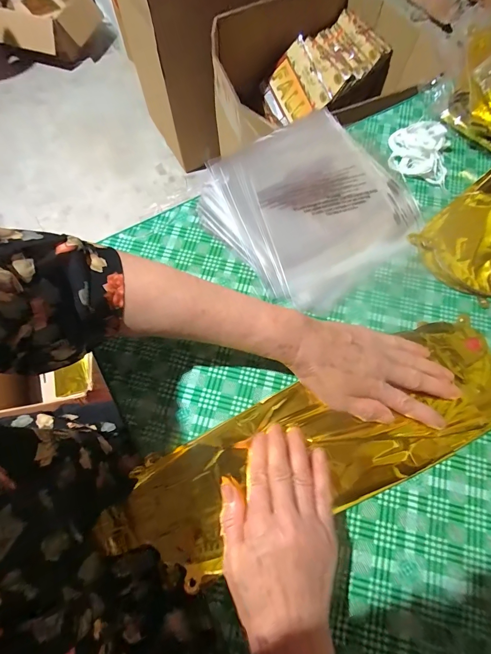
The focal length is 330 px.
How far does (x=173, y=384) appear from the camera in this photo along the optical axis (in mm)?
355

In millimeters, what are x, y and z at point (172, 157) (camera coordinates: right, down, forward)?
(-312, -726, 1390)

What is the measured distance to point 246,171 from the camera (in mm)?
429

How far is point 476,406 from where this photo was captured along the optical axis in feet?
1.113

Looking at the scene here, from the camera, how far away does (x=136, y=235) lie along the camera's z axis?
417 millimetres

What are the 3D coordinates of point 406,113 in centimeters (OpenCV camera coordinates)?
(23.9, -31.7, 48.3)

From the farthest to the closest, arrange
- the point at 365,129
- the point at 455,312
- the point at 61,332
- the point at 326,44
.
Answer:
the point at 326,44 → the point at 365,129 → the point at 455,312 → the point at 61,332

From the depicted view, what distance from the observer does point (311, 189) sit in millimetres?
428

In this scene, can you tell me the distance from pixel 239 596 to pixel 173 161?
1.488 m

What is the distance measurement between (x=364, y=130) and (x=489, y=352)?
34.7cm

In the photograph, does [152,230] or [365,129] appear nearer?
[152,230]

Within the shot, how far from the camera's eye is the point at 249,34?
837mm

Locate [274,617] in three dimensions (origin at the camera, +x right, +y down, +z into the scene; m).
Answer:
(0.022, 0.214, 0.240)

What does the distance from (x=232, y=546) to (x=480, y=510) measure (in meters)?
0.240

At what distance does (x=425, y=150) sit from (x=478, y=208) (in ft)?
0.344

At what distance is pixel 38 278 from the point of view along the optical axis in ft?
0.799

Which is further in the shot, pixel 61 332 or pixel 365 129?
pixel 365 129

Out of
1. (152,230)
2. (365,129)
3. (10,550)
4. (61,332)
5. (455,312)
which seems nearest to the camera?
(10,550)

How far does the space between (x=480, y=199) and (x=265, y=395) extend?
38.3 centimetres

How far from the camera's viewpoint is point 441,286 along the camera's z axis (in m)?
0.392

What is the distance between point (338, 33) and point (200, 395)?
1070mm

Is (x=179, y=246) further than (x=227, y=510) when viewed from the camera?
Yes

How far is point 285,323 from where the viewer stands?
315 millimetres
